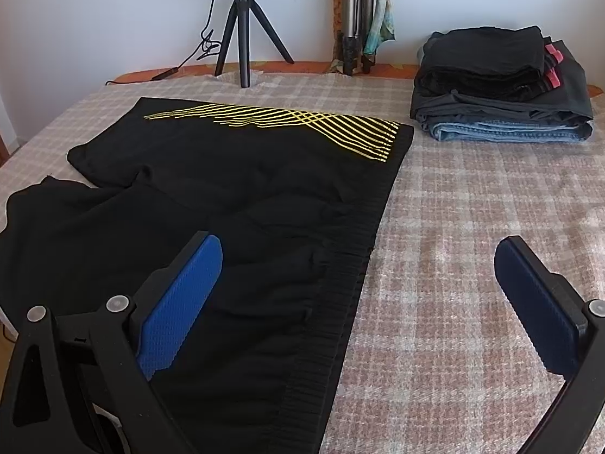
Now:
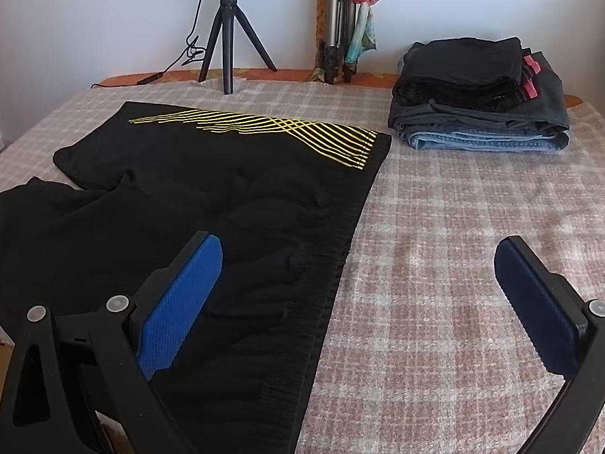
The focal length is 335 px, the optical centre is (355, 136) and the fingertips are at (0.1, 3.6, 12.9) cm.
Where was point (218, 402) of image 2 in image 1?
[236, 405]
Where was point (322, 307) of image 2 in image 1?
[347, 305]
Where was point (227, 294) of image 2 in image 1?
[244, 293]
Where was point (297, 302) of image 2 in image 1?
[318, 301]
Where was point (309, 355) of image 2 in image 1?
[333, 356]
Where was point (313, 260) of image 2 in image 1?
[334, 258]
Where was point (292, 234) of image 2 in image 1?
[313, 231]
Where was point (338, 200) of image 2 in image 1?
[358, 195]
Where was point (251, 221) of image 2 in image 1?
[271, 217]
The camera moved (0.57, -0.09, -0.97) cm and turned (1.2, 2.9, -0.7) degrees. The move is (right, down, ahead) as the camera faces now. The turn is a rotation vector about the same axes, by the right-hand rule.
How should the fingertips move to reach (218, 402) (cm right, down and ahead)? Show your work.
Same point in image 1: (236, 405)
Lens distortion: too large to triangulate
Depth by eye ≈ 15.1 cm
Right of the camera ≈ -8.9 cm
Down from the camera ≈ 17.2 cm
Offset = (right, down, depth) − fingertips = (-8.9, 17.2, 15.1) − (0.1, 3.6, 12.9) = (-9.0, 13.6, 2.2) cm
Between the fingers? no
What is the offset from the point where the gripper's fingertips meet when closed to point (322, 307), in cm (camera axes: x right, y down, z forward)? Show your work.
Same point in image 1: (347, 305)
Lens distortion: too large to triangulate
Depth by eye ≈ 22.4 cm
Right of the camera ≈ -2.4 cm
Down from the camera ≈ 12.6 cm
Offset = (right, down, depth) − fingertips = (-2.4, 12.6, 22.4) − (0.1, 3.6, 12.9) = (-2.5, 9.0, 9.5) cm
Between the fingers? no
